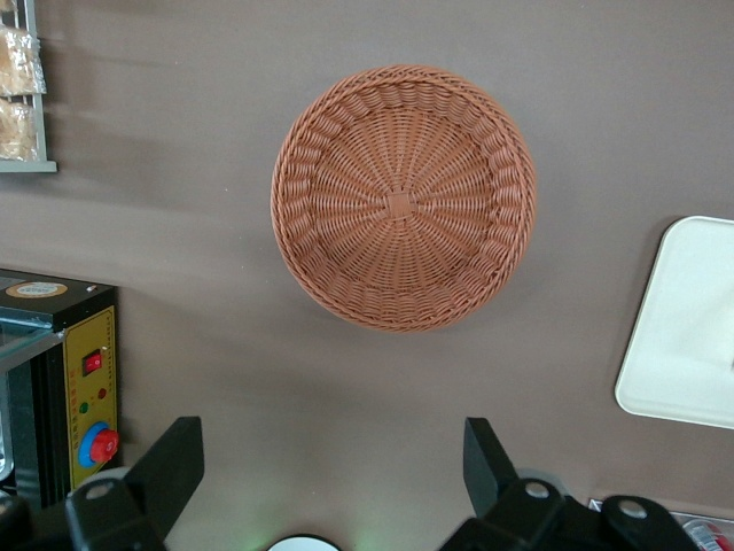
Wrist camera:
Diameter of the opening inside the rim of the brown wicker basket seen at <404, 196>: 27.4 cm
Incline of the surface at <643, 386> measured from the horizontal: 0 degrees
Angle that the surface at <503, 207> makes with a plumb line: 32 degrees
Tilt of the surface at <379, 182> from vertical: 87 degrees
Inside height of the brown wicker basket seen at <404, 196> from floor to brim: 4.8 cm
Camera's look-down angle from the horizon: 76 degrees
